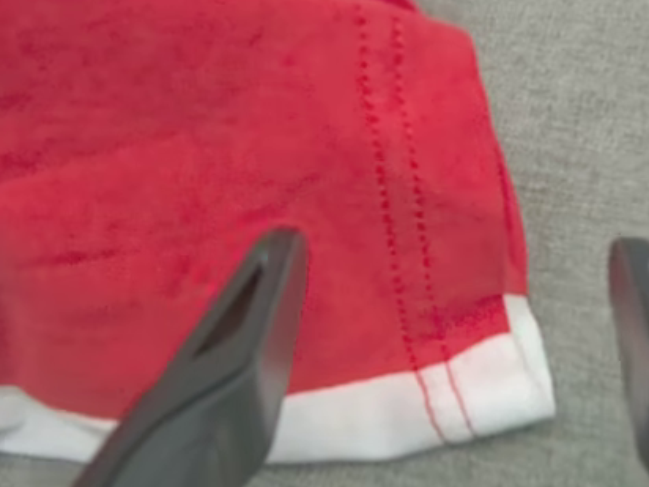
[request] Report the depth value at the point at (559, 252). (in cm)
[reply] 13.7 centimetres
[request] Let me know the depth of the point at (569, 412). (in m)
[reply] 0.120 metres
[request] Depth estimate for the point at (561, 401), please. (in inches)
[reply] 4.8 inches
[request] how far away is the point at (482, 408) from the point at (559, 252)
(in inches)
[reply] 1.4 inches
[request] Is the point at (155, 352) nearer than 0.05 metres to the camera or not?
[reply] no
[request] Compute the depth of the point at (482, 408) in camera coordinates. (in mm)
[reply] 117 millimetres
